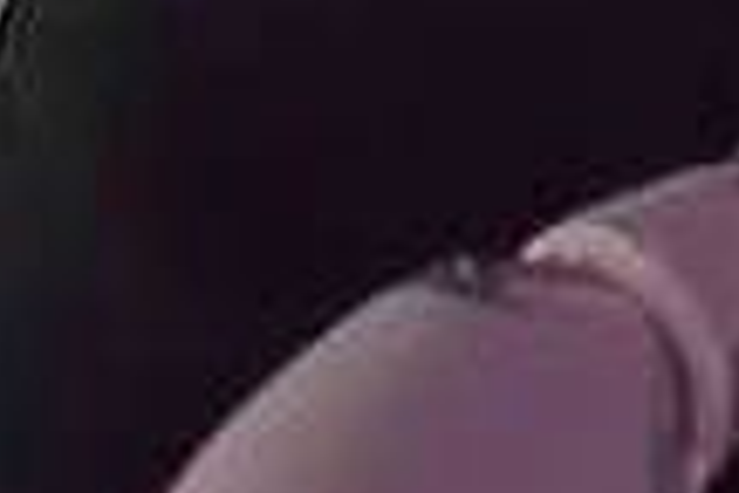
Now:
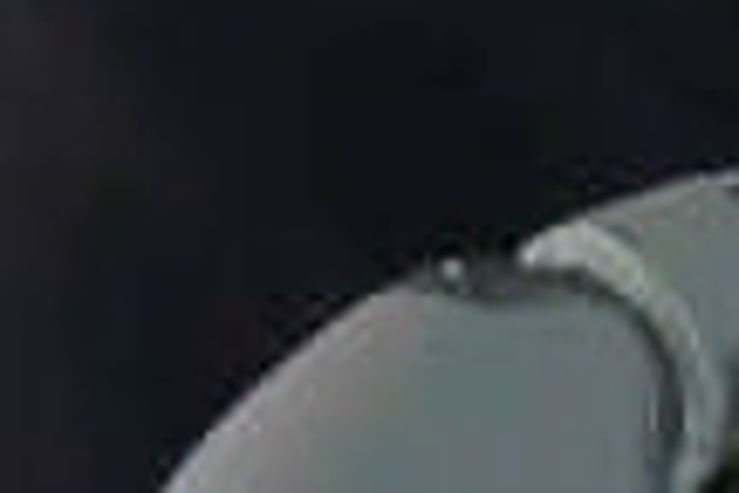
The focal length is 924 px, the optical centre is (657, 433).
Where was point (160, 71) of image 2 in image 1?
[195, 250]
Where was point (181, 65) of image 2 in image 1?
[216, 249]
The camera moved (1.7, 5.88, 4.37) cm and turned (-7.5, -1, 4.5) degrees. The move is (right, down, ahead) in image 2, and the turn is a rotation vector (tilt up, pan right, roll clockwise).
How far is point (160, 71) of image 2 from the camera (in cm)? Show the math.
In image 1: (195, 250)
Lens distortion: too large to triangulate
Estimated depth: about 79.0 cm
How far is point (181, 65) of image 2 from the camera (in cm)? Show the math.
In image 1: (216, 249)
Lens distortion: too large to triangulate
Estimated depth: about 77.6 cm
